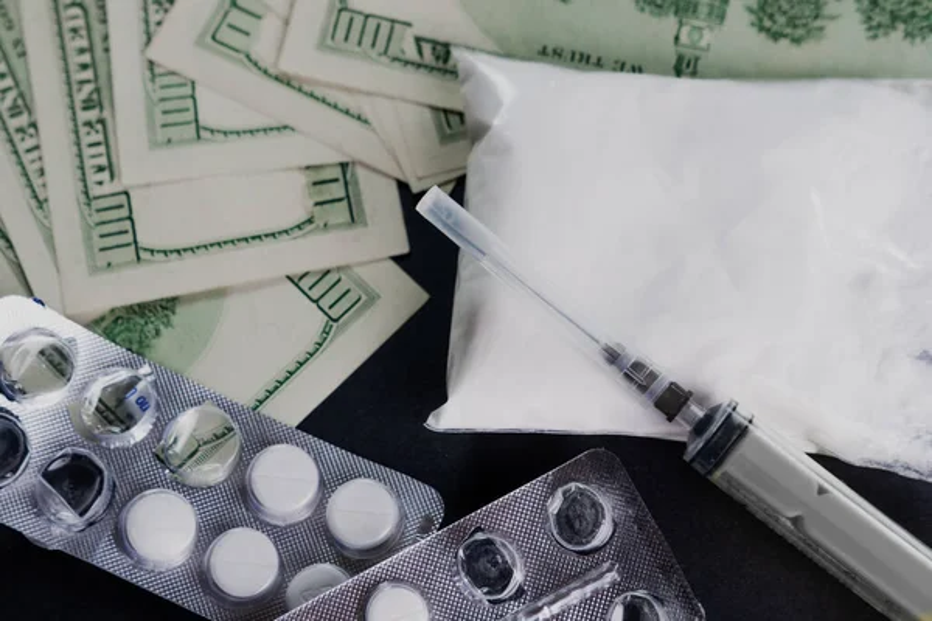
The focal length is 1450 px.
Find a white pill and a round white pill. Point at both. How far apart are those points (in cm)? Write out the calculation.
White pill: pixel (283, 485), depth ≈ 24.4 cm
Round white pill: pixel (159, 530), depth ≈ 23.9 cm
Offset across the image ≈ 2.1 cm
Depth offset = 24.4 - 23.9 = 0.5 cm
Straight-line distance = √(offset across the image² + depth offset²) = √(2.1² + 0.5²) = 2.2 cm
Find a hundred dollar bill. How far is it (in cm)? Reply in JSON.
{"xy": [274, 333], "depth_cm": 26.2}
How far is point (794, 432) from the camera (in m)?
0.244
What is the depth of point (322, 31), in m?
0.269
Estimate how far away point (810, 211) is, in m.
0.243
